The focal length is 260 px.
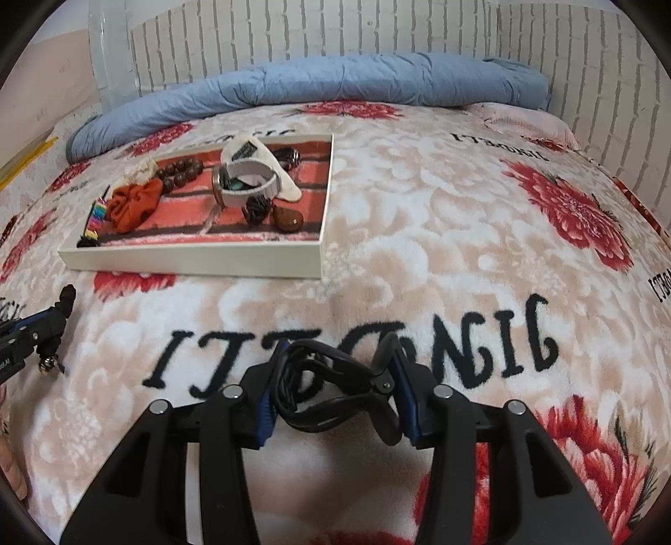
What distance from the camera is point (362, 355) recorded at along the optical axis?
0.456 feet

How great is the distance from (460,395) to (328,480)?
2.96 inches

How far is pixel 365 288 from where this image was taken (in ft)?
0.563

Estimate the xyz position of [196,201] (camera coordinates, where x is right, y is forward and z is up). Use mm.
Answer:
(-165, 265, 87)

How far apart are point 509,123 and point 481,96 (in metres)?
0.129

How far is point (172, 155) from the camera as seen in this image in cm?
32.9

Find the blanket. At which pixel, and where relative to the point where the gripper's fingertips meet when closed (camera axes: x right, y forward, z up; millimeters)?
(440,234), offset (90, 81, 72)

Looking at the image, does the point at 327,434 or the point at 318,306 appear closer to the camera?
the point at 327,434

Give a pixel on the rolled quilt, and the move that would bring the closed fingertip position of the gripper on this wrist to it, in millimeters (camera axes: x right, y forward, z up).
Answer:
(302, 87), offset (-101, 487, 592)

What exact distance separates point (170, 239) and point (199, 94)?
0.724 metres

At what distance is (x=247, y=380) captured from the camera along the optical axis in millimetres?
83

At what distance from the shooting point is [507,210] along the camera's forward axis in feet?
0.793

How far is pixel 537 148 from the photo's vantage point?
473 mm

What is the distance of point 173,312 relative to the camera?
0.164 m

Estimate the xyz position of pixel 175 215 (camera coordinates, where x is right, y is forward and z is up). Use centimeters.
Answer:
(-18.3, 24.8, 6.8)

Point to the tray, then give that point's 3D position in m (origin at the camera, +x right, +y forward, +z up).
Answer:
[193,253], at (-0.104, 0.168, 0.016)

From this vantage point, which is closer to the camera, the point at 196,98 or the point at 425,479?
the point at 425,479

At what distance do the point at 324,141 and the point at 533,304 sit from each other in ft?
1.044

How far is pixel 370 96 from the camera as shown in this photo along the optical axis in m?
0.634
